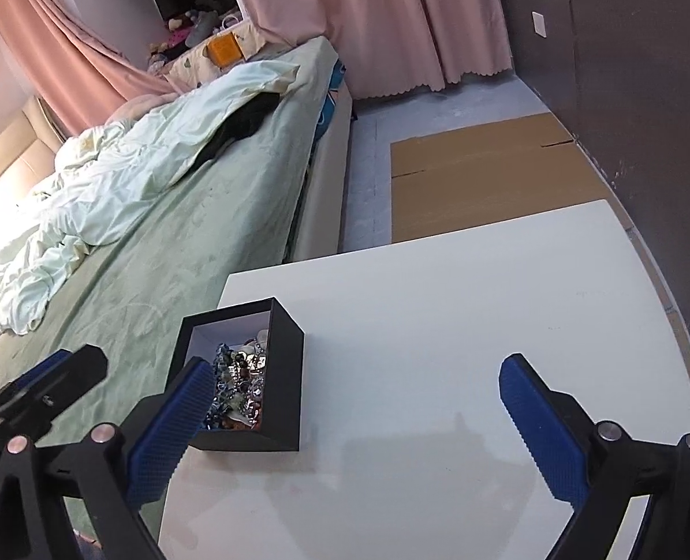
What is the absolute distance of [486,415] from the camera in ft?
0.75

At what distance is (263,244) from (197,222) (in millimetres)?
133

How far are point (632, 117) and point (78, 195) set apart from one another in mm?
1619

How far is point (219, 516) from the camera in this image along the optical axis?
241 millimetres

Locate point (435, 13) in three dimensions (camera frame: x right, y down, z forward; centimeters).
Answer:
(37.6, -112.5, 115.5)

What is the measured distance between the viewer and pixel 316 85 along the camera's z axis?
100.6 cm

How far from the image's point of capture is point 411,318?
305 mm

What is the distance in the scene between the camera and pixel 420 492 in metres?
0.21

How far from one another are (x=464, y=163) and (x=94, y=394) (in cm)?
120.1

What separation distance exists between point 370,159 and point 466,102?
54.8 cm

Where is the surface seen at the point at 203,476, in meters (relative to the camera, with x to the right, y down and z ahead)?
(-0.130, 0.182, 0.271)

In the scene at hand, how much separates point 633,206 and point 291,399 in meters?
0.97

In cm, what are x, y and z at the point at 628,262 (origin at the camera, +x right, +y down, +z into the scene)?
(25.1, -1.2, 24.1)

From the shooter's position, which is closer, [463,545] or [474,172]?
[463,545]

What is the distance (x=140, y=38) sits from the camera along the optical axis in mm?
1660

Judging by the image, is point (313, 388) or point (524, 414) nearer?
point (524, 414)

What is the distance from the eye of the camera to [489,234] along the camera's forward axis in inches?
12.87

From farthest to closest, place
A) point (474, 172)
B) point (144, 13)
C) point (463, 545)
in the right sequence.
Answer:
point (144, 13) > point (474, 172) > point (463, 545)

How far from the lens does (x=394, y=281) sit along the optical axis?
1.111 feet

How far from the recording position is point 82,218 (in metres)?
0.70

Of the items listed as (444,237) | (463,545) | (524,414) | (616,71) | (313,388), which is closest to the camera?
(524,414)

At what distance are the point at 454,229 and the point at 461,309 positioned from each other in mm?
722

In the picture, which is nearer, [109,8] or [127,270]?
[127,270]
